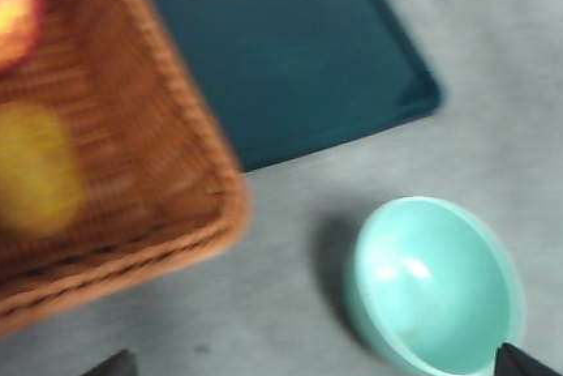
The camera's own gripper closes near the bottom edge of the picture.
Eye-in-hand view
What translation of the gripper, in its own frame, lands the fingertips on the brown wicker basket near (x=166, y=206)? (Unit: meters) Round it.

0.09 m left, 0.04 m down and 0.23 m forward

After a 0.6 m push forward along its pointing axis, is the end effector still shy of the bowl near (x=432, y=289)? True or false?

false

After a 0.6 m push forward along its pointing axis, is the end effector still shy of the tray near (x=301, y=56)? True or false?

false

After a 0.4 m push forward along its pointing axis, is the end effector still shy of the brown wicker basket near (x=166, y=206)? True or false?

false

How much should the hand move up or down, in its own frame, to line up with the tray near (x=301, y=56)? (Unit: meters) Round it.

0.03 m up

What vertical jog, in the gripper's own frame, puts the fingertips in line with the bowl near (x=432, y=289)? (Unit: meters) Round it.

0.13 m down

